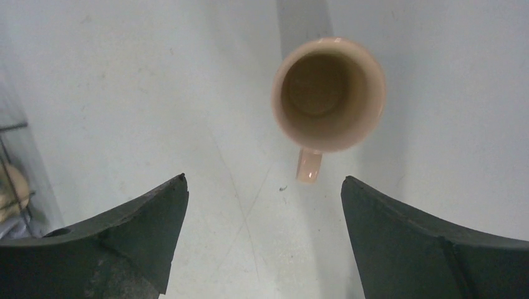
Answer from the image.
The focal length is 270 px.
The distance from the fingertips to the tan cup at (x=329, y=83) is 23 cm.
